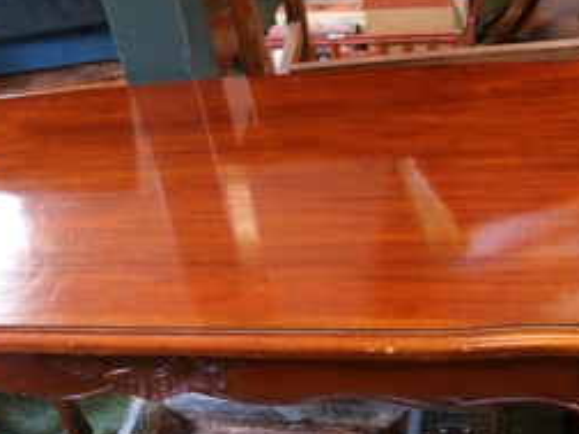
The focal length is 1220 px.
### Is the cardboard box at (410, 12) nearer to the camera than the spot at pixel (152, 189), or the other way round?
the spot at pixel (152, 189)

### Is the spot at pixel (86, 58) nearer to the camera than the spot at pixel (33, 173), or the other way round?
the spot at pixel (33, 173)

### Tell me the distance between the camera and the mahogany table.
approximately 4 ft

